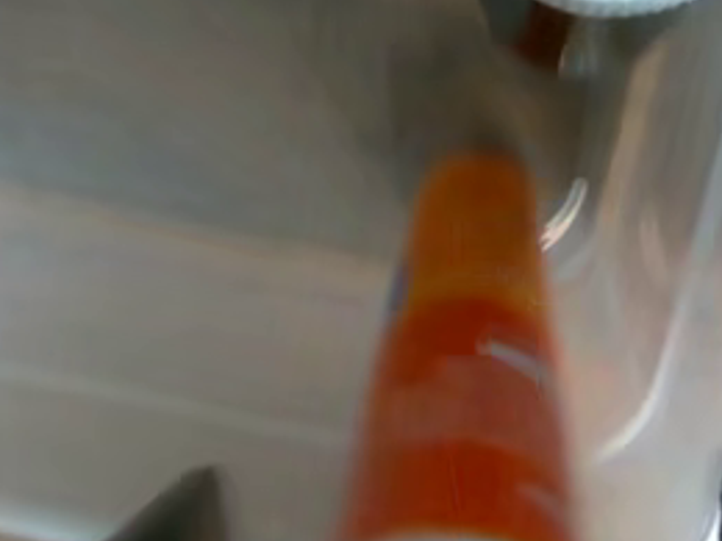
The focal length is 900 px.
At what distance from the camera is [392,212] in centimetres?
20.5

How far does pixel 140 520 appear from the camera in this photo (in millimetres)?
83

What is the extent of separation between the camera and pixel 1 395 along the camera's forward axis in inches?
9.43

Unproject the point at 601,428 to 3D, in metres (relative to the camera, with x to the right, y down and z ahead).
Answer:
(0.058, 0.037, 0.214)

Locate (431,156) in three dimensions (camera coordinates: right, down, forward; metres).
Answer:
(0.016, -0.026, 0.199)

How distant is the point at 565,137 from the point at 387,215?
4.4cm

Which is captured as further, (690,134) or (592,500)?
(592,500)

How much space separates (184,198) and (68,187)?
0.028 metres

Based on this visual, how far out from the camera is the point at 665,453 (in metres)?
0.213

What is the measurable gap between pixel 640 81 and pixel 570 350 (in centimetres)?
6.4

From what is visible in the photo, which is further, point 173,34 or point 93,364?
point 93,364

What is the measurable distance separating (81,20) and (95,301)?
0.220 feet

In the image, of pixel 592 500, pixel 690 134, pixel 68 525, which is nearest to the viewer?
pixel 690 134

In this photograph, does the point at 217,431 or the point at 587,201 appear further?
the point at 217,431

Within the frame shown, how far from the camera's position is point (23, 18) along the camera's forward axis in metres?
0.205

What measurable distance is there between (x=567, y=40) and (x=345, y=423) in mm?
106

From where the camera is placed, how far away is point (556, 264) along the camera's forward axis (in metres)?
0.203

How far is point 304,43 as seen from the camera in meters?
0.196

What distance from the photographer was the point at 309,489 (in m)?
0.233

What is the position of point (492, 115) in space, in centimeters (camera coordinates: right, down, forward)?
(2.9, -3.4, 19.4)

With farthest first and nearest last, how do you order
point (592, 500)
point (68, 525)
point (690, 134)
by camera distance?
point (68, 525), point (592, 500), point (690, 134)

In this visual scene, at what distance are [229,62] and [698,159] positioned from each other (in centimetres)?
10.6

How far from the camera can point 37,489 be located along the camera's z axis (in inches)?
9.72
